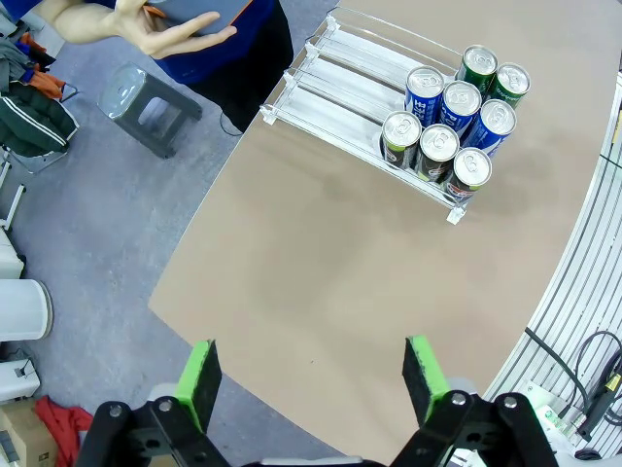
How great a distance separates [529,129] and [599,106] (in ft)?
0.638

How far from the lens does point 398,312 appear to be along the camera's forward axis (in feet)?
1.735

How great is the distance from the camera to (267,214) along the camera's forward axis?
587mm

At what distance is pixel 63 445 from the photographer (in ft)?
4.947

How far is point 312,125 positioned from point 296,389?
0.451m

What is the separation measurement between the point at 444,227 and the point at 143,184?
5.255 feet

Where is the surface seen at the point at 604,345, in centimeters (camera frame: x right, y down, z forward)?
(64.6, 24.3, 54.7)

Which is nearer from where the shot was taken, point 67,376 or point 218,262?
point 218,262

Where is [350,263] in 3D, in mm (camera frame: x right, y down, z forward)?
(61, 43, 552)

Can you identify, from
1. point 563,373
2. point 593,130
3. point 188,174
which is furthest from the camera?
point 188,174

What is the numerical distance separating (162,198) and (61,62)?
1.759 meters

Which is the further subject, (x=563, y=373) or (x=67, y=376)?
(x=67, y=376)

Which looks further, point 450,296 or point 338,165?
point 338,165

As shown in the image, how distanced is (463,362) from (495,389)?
19.2 centimetres

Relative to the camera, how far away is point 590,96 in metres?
0.484

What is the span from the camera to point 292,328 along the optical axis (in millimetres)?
560

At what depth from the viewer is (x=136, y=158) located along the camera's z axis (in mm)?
1701

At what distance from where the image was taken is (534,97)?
51.0cm

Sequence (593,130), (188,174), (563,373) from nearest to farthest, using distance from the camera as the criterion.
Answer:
1. (593,130)
2. (563,373)
3. (188,174)

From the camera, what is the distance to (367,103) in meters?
0.566

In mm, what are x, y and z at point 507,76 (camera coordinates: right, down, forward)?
(268, -218, 390)

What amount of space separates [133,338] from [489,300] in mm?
1668

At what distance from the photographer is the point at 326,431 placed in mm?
531
